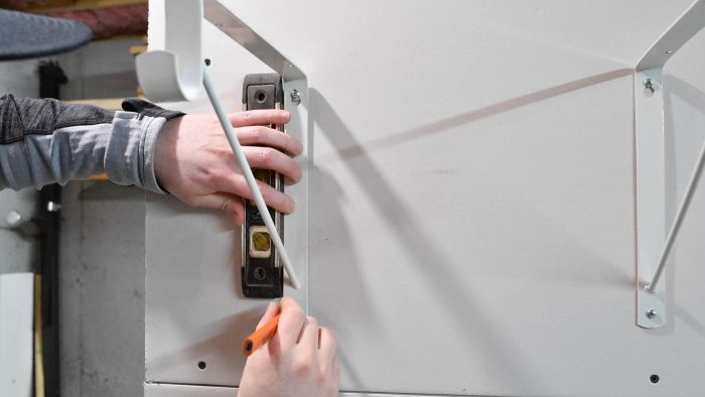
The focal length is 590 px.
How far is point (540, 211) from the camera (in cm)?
72.0
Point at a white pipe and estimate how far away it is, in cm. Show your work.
Location: (250, 179)
Edges: (203, 71), (298, 288)
Size in pixels = √((298 − 203)² + (288 − 71)²) = 237 px
Physical size ≈ 24.4 cm
Distance = focal length × physical size / size in pixels = 590 × 24.4 / 237 = 60.7 cm
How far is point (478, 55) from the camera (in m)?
0.743
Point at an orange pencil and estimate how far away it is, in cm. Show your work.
Location: (260, 337)
Edges: (243, 353), (278, 318)
Size in pixels = √((278 − 243)² + (353 − 318)²) = 49 px
Physical size ≈ 5.1 cm
Distance = focal length × physical size / size in pixels = 590 × 5.1 / 49 = 61.4 cm
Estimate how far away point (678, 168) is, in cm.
70.3
